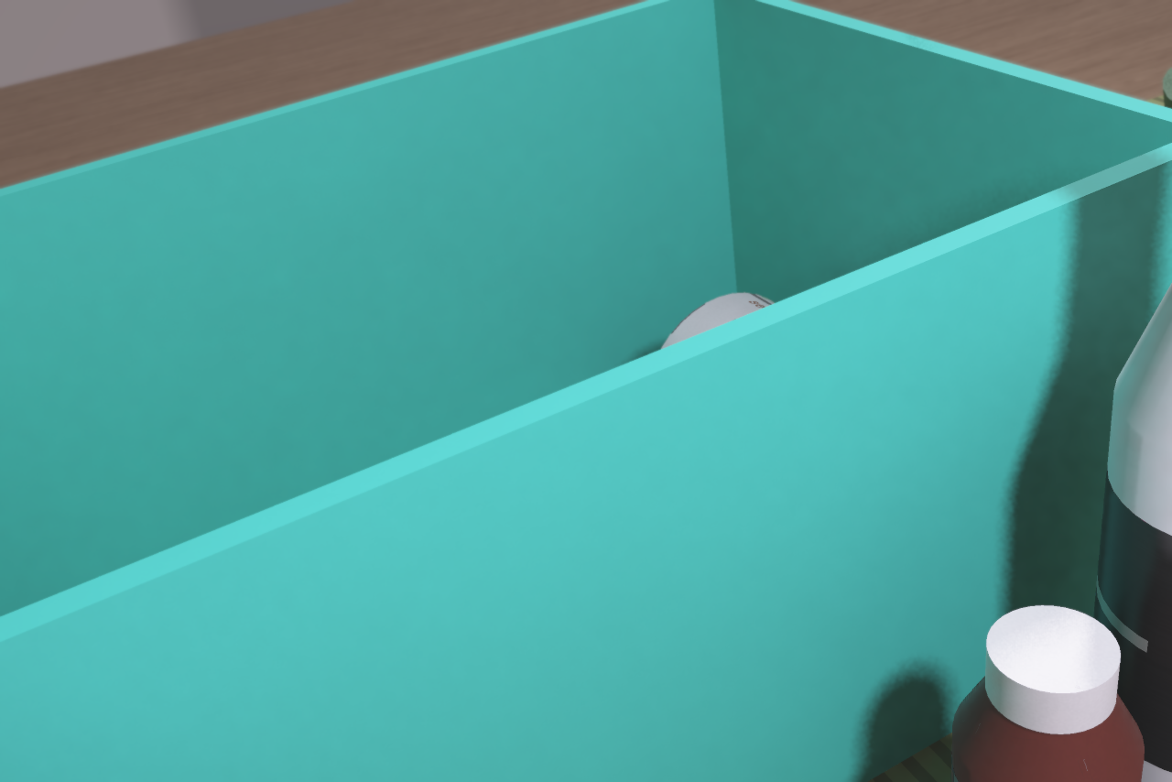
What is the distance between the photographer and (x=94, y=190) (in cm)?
47.3

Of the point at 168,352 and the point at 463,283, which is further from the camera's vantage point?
the point at 463,283

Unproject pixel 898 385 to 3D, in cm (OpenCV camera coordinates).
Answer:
(8.0, -0.2, 34.4)

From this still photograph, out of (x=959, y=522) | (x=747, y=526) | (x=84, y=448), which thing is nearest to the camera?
(x=747, y=526)

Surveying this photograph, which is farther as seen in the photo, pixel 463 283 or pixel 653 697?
pixel 463 283

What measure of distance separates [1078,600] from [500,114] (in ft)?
0.935

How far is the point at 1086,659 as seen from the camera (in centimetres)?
31.1

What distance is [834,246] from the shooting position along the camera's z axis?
0.554 meters

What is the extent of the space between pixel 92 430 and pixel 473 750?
0.257 metres

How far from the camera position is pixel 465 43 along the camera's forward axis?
412.7cm

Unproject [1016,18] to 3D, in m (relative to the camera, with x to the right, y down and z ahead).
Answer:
(1.176, -1.016, 3.648)

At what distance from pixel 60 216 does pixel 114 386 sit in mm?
70

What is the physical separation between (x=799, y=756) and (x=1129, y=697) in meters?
0.093

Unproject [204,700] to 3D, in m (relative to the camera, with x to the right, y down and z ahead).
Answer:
(-0.079, 0.064, 0.277)

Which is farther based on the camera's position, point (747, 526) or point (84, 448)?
point (84, 448)

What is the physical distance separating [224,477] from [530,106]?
0.196m

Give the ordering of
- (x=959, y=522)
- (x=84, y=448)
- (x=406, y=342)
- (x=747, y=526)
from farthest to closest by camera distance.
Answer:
1. (x=406, y=342)
2. (x=84, y=448)
3. (x=959, y=522)
4. (x=747, y=526)

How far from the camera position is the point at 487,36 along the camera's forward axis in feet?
13.661

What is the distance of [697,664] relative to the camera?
349 millimetres

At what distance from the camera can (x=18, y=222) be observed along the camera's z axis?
0.464m

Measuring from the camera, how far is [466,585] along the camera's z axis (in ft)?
0.982

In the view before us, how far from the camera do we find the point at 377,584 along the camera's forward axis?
0.942 feet

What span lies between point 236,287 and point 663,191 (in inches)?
7.62
